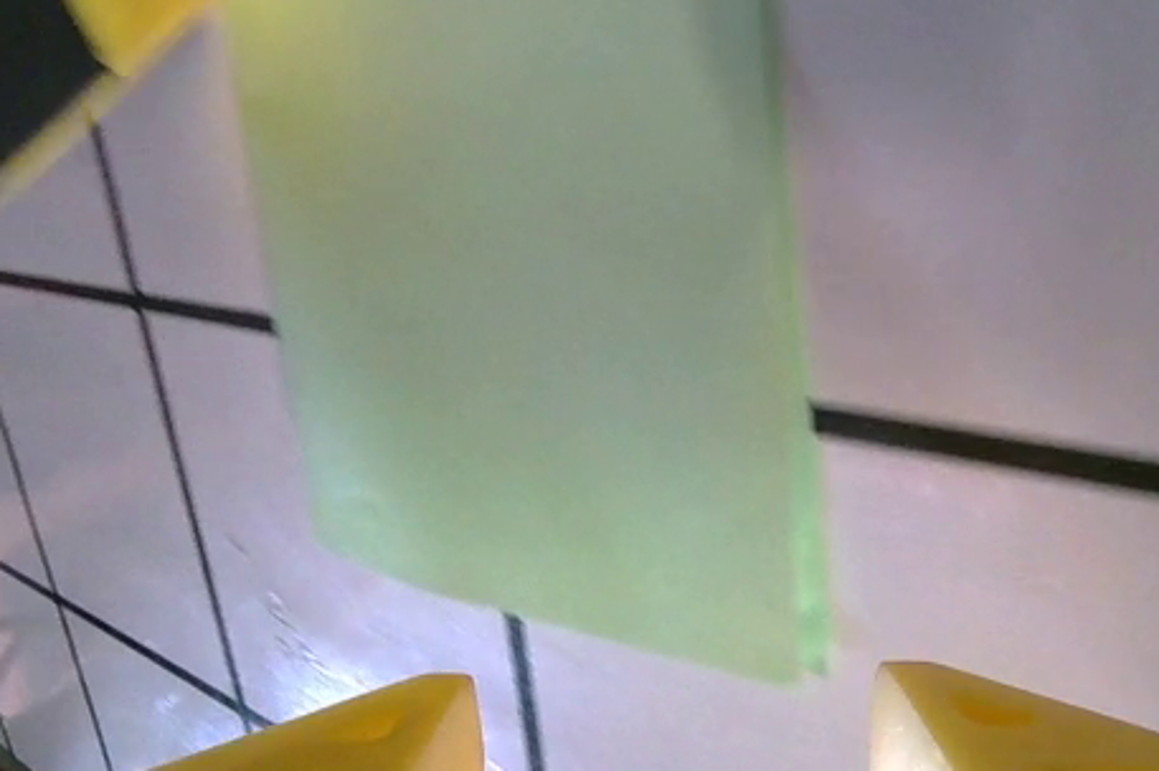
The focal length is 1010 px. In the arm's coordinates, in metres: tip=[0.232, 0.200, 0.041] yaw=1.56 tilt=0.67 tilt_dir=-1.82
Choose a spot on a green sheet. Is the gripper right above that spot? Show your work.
Green sheet: at (505, 54)
Spot straight below the gripper: (836, 574)
Error right in the image ≈ -0.047 m
Error up in the image ≈ 0.058 m
Image right, in the arm's axes = (cos(yaw), sin(yaw)) = (cos(1.56), sin(1.56)) = (0.011, 1.000)
Image up, in the arm's axes = (-sin(yaw), cos(yaw)) = (-1.000, 0.011)
Move = error right * image right + error up * image up = -0.047 * (0.011, 1.000) + 0.058 * (-1.000, 0.011) = (-0.059, -0.046) m
Target = tip + move = (0.232, 0.200) + (-0.059, -0.046) = (0.173, 0.154) m
Distance to move = sqrt((-0.059)^2 + (-0.046)^2) = 0.075 m
Lined up (within 0.02 m)? 0.075 >= 0.02, so no
